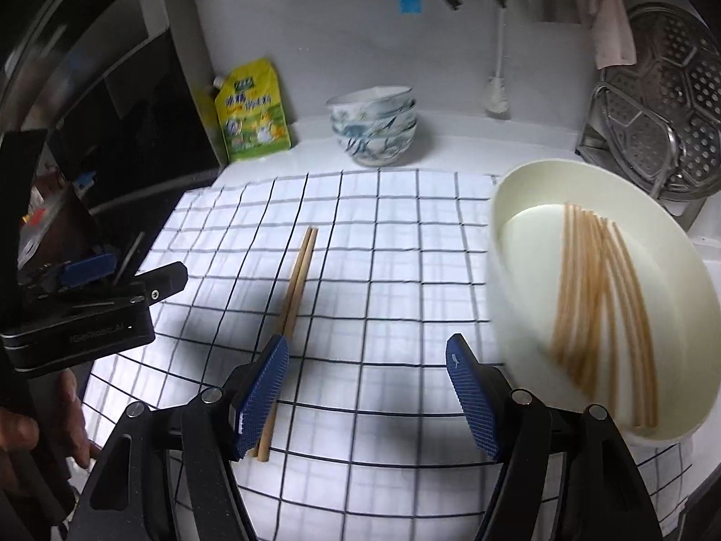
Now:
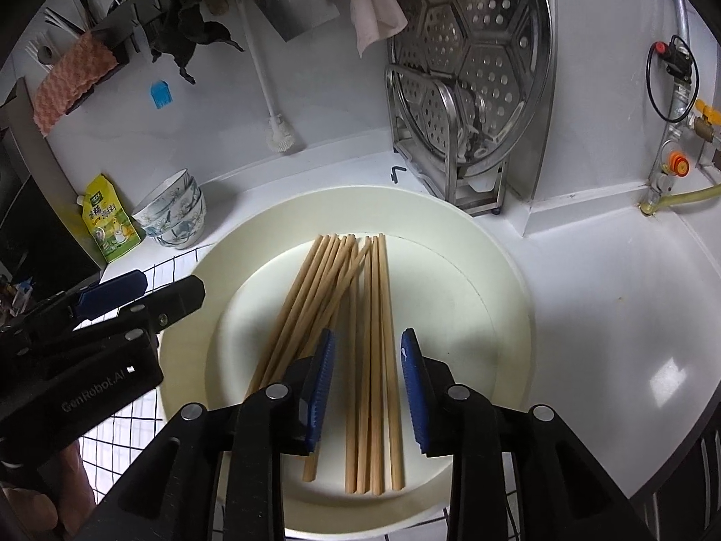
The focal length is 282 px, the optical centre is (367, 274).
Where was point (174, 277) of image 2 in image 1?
[380, 191]
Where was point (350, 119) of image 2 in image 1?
[552, 110]
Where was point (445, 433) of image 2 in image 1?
on the gripper
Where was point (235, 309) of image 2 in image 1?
[506, 245]
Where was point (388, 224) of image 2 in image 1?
[618, 216]
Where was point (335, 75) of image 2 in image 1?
[555, 68]
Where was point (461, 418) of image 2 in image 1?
on the gripper
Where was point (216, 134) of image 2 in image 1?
[432, 68]
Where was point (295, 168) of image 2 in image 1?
[495, 133]
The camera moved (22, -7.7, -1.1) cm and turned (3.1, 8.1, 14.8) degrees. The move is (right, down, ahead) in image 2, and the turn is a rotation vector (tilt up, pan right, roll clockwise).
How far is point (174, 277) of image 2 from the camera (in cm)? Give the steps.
In image 1: (380, 191)
Lens distortion: too large to triangulate
Estimated depth ≈ 33.5 cm
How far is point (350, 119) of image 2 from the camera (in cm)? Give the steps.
In image 1: (552, 110)
Lens distortion: too large to triangulate
Estimated depth ≈ 41.8 cm
